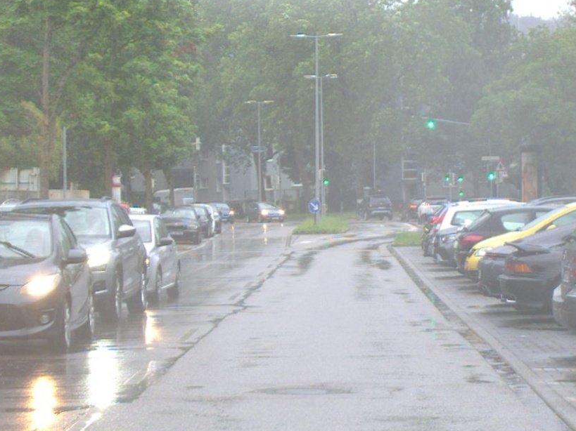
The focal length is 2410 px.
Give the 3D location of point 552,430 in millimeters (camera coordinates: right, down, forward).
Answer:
(1667, 1349, 15200)

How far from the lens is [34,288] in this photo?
2456cm

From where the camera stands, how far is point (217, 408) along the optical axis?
16934mm

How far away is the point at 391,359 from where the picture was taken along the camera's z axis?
21.6m

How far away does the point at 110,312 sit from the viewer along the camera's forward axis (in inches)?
1085

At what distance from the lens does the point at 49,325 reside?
962 inches

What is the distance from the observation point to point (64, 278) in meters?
24.9

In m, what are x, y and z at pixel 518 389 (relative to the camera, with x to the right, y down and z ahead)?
(1.73, 1.30, 18.04)

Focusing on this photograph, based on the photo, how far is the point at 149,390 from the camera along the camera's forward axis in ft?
59.0

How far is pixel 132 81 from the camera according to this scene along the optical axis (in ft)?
214

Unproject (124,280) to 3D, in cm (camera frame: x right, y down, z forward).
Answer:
(-210, 83, 3098)

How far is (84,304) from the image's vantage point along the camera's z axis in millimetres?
24734
